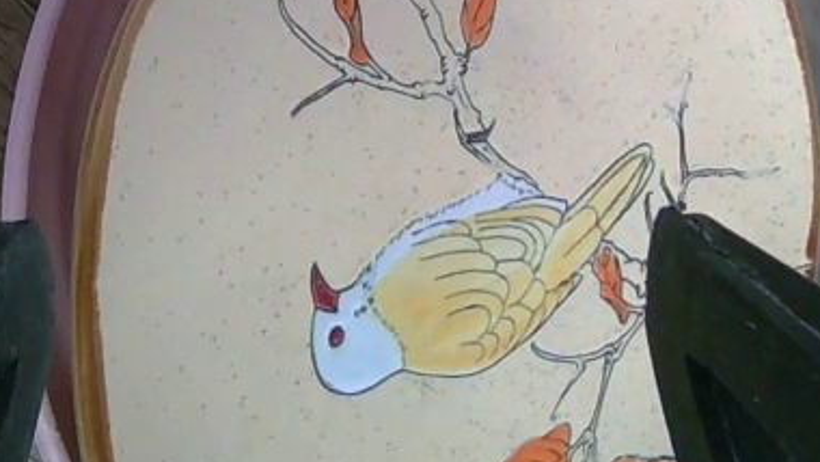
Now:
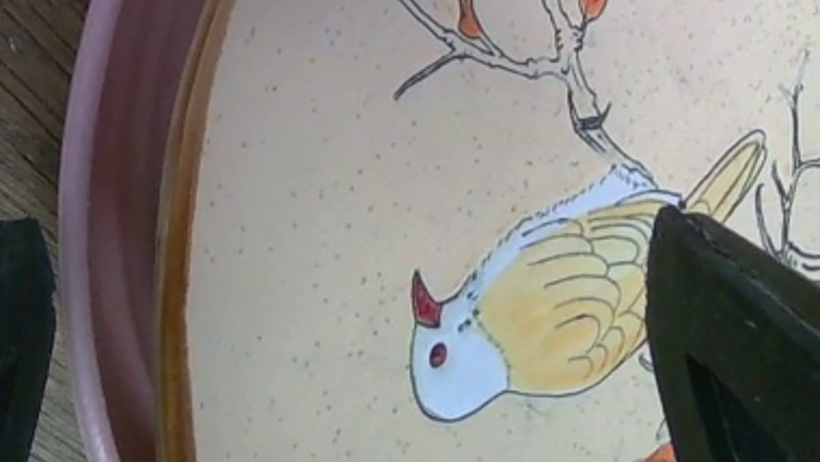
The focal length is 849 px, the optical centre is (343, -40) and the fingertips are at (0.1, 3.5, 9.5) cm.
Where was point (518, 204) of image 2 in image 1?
[409, 206]
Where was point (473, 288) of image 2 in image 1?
[368, 279]
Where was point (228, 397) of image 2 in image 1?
[140, 360]
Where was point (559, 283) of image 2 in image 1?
[450, 277]
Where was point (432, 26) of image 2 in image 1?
[324, 55]
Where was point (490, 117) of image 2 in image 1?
[381, 132]
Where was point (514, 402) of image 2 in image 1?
[410, 380]
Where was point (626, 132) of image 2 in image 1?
[511, 145]
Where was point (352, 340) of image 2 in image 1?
[257, 320]
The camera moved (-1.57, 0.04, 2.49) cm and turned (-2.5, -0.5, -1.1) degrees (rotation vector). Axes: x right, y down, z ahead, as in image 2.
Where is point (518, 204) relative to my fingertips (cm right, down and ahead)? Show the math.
Match in image 1: (409, 206)
Lens distortion: small
Corrected for the turn = (409, 206) rotated by (2.5, 0.5, 1.1) degrees = (411, 168)
Disparity in x = 411 − 518 = -107 px
Pixels from centre = 411 − 343 = 68 px
Depth = (focal length × move right − pixels from centre × move ahead) ÷ disparity = (849 × (-1.57) − 68 × 2.49) ÷ (-107) = (-1332.93 − 169.32) ÷ (-107) = -1502.25 ÷ (-107) = 14.0 cm
Right of the camera = (x − centre x) × depth ÷ focal length = (518 − 343) × 14.0 ÷ 849 = 2.9 cm
Down from the camera = (y − centre y) × depth ÷ focal length = (204 − (-40)) × 14.0 ÷ 849 = 4.0 cm
Offset = (right, down, depth) − fingertips = (2.9, 4.0, 14.0) − (0.1, 3.5, 9.5) = (2.8, 0.5, 4.5) cm
Between the fingers? no
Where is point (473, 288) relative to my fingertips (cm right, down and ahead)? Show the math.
Match in image 1: (368, 279)
Lens distortion: small
Corrected for the turn = (368, 279) rotated by (2.5, 0.5, 1.1) degrees = (369, 238)
Disparity in x = 369 − 473 = -104 px
Pixels from centre = 369 − 343 = 26 px
Depth = (focal length × move right − pixels from centre × move ahead) ÷ disparity = (849 × (-1.57) − 26 × 2.49) ÷ (-104) = (-1332.93 − 64.74) ÷ (-104) = -1397.67 ÷ (-104) = 13.4 cm
Right of the camera = (x − centre x) × depth ÷ focal length = (473 − 343) × 13.4 ÷ 849 = 2.1 cm
Down from the camera = (y − centre y) × depth ÷ focal length = (288 − (-40)) × 13.4 ÷ 849 = 5.2 cm
Offset = (right, down, depth) − fingertips = (2.1, 5.2, 13.4) − (0.1, 3.5, 9.5) = (2.0, 1.7, 3.9) cm
Between the fingers? no
